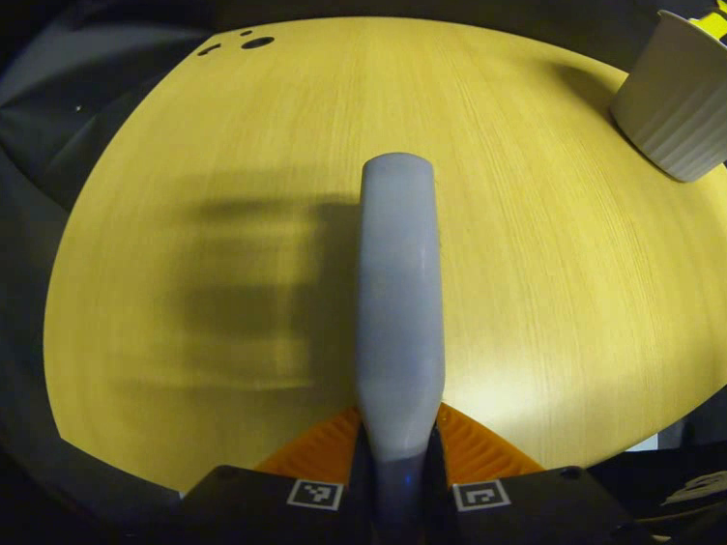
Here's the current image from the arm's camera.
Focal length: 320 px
> Looking at this photo, is point (392, 70) or point (232, 172) farther from where the picture was taken?
point (392, 70)
> Along the viewing direction, how far away is the wooden desktop at (537, 279), in cm? Round it.
approx. 20 centimeters
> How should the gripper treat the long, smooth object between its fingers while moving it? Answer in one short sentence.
Keep a steady, gentle grip and move it slowly so it doesn't slip or tip.
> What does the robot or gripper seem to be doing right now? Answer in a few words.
Holding a long grey object over a table
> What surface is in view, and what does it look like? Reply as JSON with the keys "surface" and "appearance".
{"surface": "table", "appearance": "light yellowish wood grain"}
> Please determine whether the spot at (398, 299) is closer to the camera than point (486, 307).
yes
> Between the spot at (398, 299) and the wooden desktop at (537, 279), what's the distance, in cm? Round it.
approx. 15 centimeters
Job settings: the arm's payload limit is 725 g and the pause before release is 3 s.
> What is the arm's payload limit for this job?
725 g
